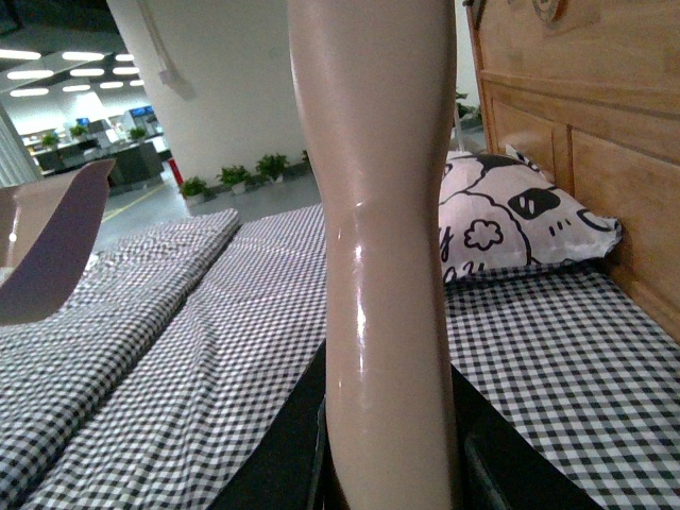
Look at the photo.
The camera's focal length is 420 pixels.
- closer: point (x=438, y=163) or point (x=396, y=426): Point (x=396, y=426).
- distance from the beige brush handle at (x=383, y=213) to point (x=547, y=471): 2 inches.
- point (x=239, y=413)/the beige brush handle at (x=383, y=213) closer to camera: The beige brush handle at (x=383, y=213).
